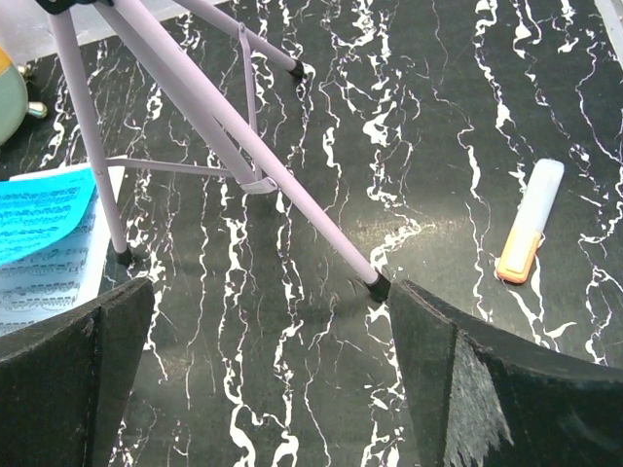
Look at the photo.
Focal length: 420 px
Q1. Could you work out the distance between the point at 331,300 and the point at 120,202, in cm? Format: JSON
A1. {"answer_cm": 30.7}

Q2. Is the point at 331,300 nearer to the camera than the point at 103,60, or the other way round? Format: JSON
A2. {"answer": "point at 331,300"}

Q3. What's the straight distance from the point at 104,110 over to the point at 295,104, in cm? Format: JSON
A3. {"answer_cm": 30.2}

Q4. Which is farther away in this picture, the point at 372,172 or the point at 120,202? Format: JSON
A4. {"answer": "point at 120,202"}

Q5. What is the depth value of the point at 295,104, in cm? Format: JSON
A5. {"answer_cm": 51.0}

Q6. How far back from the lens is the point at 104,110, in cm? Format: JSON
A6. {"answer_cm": 60.6}

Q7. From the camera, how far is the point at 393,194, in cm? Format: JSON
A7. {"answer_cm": 42.8}

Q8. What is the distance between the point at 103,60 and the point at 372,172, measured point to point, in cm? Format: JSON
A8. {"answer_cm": 49.7}

